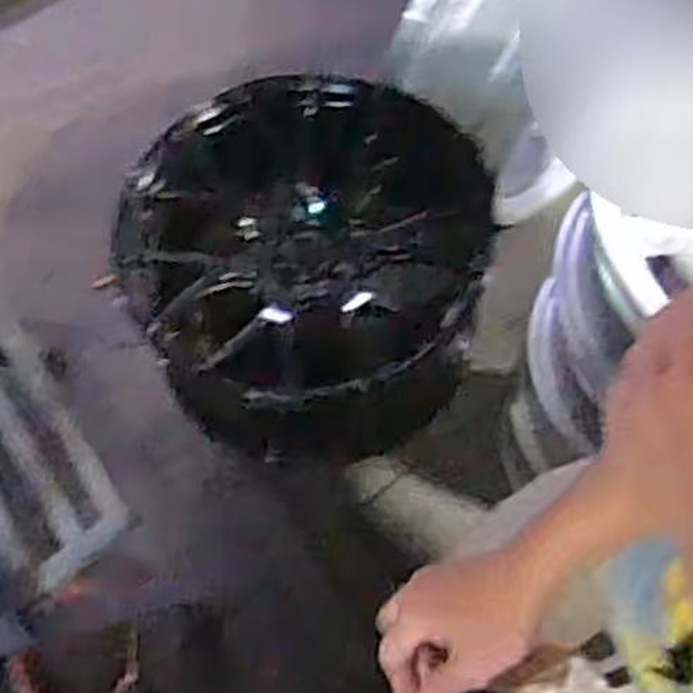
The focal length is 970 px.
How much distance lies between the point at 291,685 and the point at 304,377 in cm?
41.9

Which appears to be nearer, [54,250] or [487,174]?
[487,174]

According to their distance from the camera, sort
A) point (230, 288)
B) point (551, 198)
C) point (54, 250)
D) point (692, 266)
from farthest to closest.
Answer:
1. point (54, 250)
2. point (551, 198)
3. point (230, 288)
4. point (692, 266)

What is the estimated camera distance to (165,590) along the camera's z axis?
1.37 metres

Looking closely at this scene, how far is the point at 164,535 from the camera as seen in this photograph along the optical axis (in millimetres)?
1392

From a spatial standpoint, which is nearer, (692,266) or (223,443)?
(692,266)

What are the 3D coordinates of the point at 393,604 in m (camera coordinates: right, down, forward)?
(0.031, 0.176, 0.686)

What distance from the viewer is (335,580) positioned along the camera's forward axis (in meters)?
1.39

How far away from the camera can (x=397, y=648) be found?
26.70 inches

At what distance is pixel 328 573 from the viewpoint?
4.583ft

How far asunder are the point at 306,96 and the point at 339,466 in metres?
0.54

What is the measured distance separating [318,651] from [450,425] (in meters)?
0.37

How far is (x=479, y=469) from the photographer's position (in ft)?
4.69

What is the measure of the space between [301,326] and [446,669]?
740mm

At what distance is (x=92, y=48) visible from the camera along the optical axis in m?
1.84

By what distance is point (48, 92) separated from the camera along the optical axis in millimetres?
1857

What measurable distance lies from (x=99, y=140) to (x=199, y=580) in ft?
2.53

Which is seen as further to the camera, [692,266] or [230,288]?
[230,288]

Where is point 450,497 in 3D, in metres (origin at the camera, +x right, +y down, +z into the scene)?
(0.147, 0.212, 1.408)

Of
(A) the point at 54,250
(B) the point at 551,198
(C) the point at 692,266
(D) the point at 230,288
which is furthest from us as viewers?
(A) the point at 54,250

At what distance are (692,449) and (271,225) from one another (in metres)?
0.97

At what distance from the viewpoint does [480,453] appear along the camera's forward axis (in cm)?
143.4

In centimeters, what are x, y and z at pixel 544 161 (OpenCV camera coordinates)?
(29.1, -27.3, 142.5)
